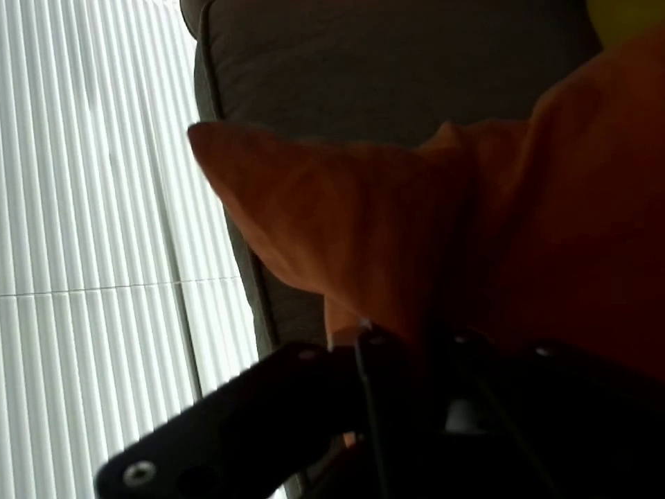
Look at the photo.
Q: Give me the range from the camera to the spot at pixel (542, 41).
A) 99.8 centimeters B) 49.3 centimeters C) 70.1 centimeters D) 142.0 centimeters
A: B) 49.3 centimeters
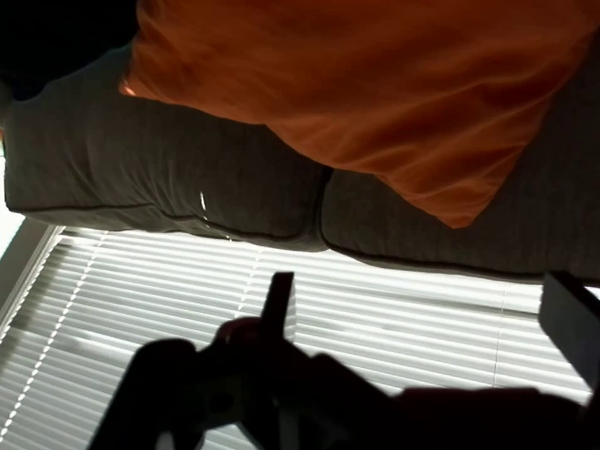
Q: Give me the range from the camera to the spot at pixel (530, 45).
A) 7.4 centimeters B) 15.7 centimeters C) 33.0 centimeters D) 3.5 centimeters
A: C) 33.0 centimeters
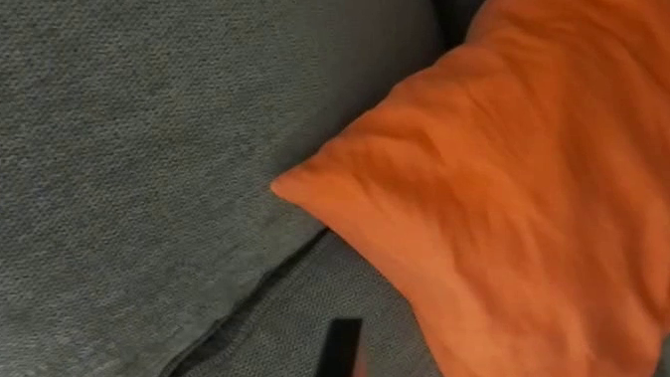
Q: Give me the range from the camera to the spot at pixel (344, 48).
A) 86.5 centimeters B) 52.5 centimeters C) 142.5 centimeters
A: B) 52.5 centimeters
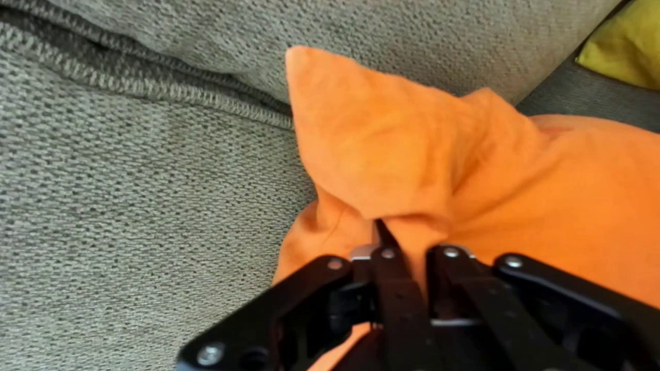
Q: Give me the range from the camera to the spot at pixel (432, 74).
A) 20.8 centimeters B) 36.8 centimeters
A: A) 20.8 centimeters
